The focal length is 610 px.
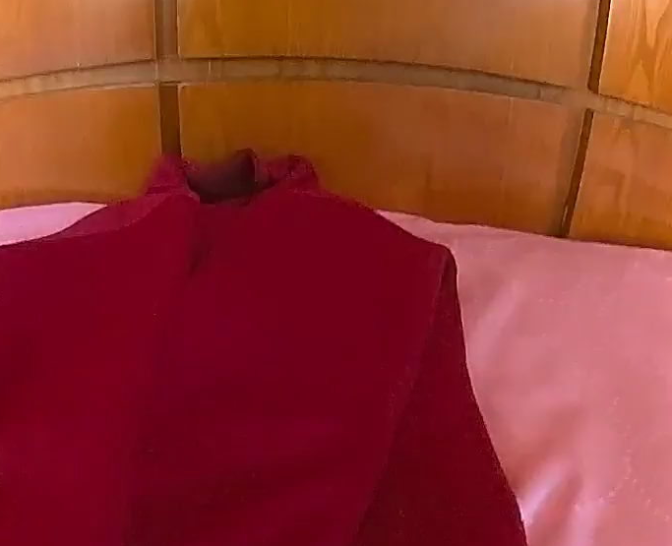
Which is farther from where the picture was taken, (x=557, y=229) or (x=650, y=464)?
(x=557, y=229)

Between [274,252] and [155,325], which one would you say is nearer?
[155,325]

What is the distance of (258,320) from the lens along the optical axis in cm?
32.4

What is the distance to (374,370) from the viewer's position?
31.0cm

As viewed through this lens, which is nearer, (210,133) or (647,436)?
(647,436)

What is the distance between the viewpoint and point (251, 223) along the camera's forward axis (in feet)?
1.420

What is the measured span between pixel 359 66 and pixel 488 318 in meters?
0.276

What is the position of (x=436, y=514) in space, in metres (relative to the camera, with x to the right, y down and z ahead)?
(0.042, 0.095, 0.228)

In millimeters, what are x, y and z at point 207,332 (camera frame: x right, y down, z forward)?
(-67, 30, 308)

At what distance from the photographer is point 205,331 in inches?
12.12

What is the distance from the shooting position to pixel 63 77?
0.516m

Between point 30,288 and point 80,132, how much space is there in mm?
278

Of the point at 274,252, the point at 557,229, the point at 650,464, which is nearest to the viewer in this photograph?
the point at 650,464

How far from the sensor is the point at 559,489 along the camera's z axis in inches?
10.17

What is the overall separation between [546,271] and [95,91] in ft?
1.409

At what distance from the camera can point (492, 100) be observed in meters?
0.562

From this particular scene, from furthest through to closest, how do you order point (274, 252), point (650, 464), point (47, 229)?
point (47, 229) > point (274, 252) > point (650, 464)

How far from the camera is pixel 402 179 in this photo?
592mm

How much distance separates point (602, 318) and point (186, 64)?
41.2cm

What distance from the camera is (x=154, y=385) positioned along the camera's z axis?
274mm

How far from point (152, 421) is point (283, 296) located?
0.381 feet

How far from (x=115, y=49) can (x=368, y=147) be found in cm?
25.4

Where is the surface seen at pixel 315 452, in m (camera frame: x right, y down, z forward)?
(-0.009, 0.078, 0.255)
